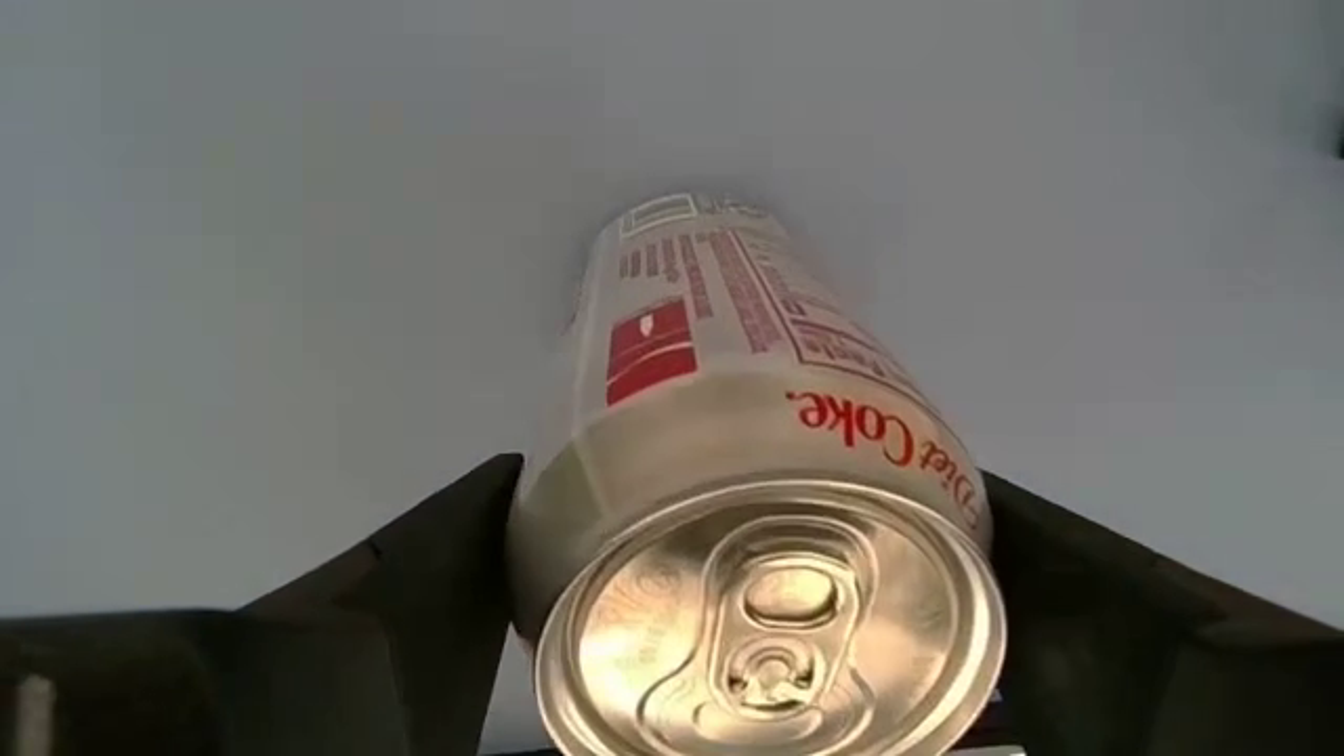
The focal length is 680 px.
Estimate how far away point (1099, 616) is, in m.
0.072
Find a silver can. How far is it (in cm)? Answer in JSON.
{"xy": [759, 607], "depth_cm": 7.6}
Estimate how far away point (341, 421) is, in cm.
17.9
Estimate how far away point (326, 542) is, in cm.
19.4
